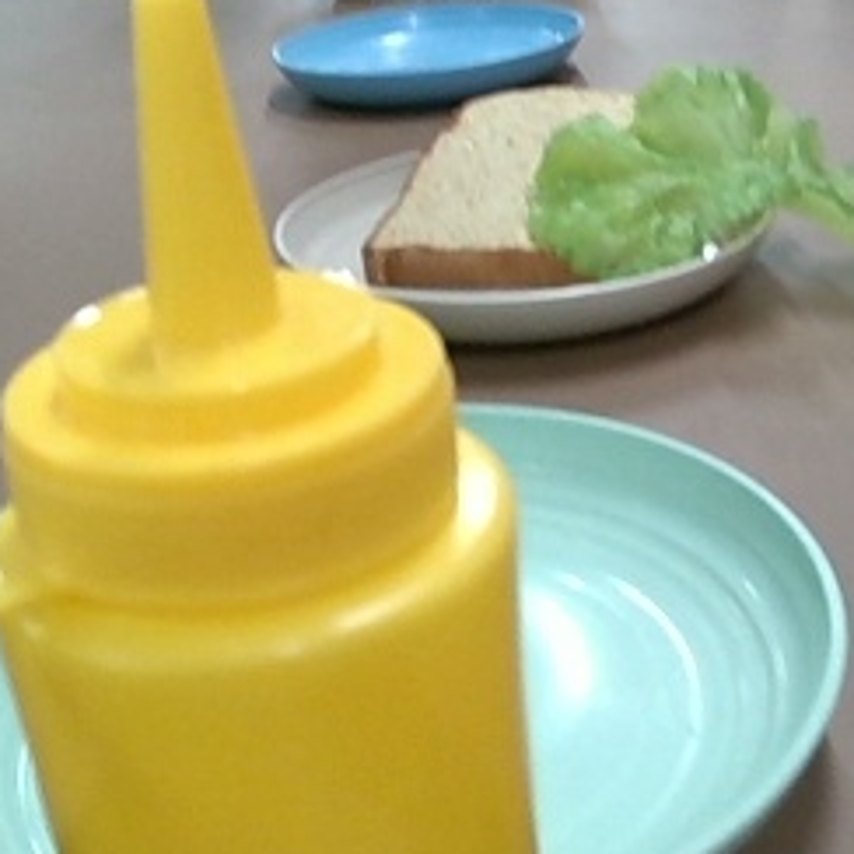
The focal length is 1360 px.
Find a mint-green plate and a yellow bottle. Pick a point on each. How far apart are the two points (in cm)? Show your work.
Mint-green plate: pixel (677, 596), depth ≈ 32.6 cm
Yellow bottle: pixel (267, 677), depth ≈ 10.2 cm
Gap across the image ≈ 6.6 cm
Depth gap = 32.6 - 10.2 = 22.4 cm
Distance = √(gap across the image² + depth gap²) = √(6.6² + 22.4²) = 23.4 cm
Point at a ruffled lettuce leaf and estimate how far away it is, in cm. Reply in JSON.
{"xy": [708, 159], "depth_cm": 53.1}
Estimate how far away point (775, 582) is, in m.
0.312
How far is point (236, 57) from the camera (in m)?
0.987
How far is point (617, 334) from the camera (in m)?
0.491
